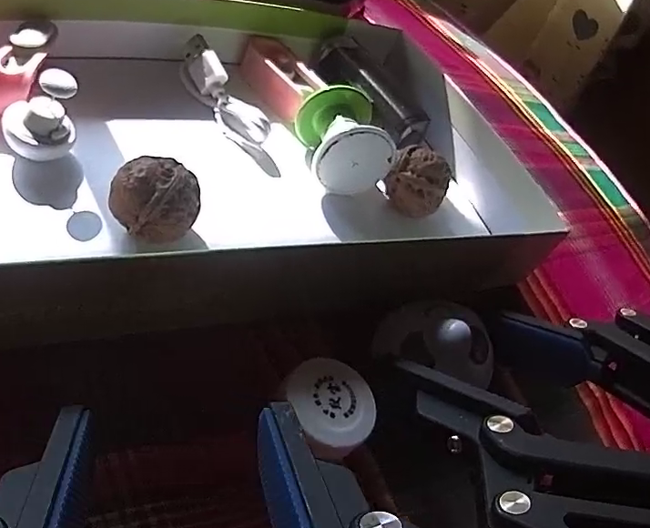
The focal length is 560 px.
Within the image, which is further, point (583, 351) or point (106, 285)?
point (583, 351)

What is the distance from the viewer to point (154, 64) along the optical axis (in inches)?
9.38

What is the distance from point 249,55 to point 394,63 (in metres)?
0.090

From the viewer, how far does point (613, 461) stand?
11.4 cm

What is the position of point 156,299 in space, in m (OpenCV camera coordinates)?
(-0.043, 0.009, 0.138)

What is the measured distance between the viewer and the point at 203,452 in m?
0.139

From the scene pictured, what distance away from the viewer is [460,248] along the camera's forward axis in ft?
0.615

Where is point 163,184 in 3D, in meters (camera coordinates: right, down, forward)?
(-0.046, -0.023, 0.157)

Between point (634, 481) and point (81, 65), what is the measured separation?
0.816 feet

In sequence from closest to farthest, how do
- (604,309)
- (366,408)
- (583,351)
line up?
(366,408) → (583,351) → (604,309)

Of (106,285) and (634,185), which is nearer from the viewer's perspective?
(106,285)

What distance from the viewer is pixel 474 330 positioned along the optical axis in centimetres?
18.1

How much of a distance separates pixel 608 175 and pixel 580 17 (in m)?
0.571

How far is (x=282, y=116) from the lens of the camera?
9.68 inches

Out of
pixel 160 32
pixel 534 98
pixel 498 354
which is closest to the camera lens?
pixel 498 354

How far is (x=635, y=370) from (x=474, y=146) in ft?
0.448

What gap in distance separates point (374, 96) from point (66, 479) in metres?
0.214

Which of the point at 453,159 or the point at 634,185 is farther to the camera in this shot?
the point at 634,185

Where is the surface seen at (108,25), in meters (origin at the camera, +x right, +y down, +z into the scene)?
(-0.089, -0.106, 0.216)

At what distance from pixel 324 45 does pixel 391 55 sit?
47mm

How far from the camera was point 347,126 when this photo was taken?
0.207 m

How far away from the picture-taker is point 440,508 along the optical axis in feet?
0.522

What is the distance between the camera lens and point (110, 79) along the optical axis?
8.62 inches
